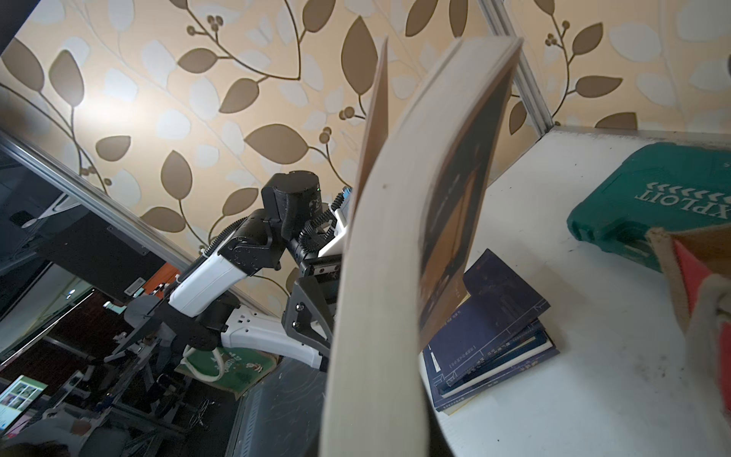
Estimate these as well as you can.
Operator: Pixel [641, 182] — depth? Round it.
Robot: 40 cm
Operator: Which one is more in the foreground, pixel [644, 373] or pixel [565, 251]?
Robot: pixel [644, 373]
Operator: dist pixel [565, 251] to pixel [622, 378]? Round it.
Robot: 21 cm
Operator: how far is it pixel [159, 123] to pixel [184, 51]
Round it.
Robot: 17 cm
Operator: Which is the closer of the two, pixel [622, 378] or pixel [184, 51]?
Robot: pixel [622, 378]
